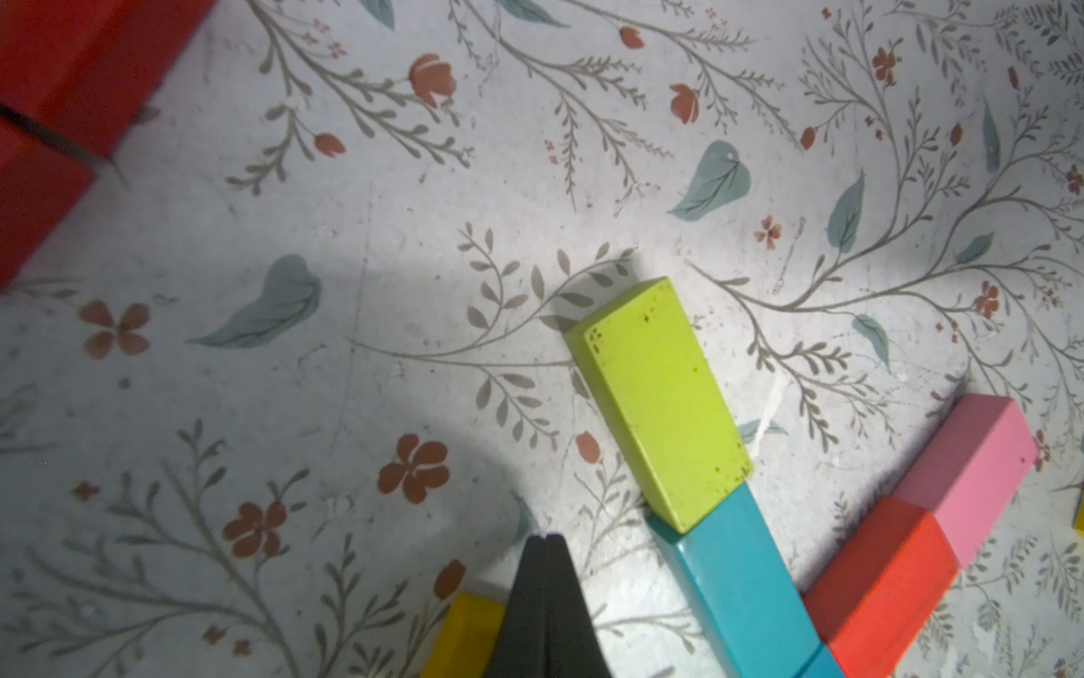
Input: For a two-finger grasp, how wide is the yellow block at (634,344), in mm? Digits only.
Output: 32
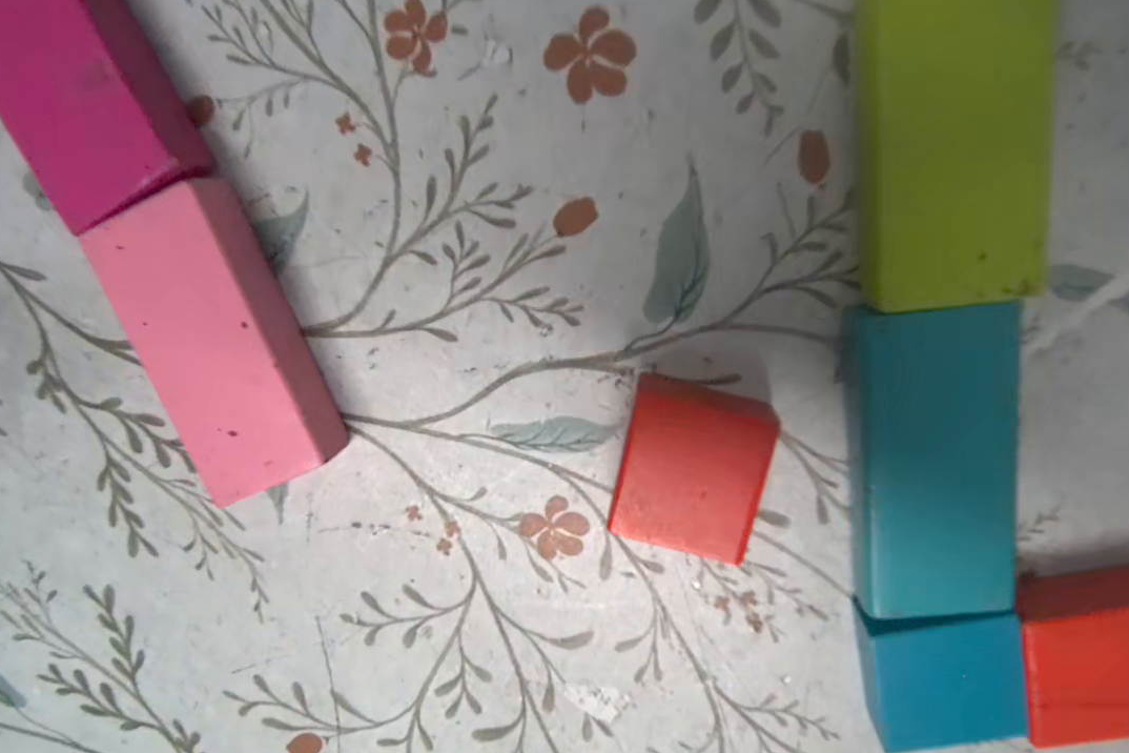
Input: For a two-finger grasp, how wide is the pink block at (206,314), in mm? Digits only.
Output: 31
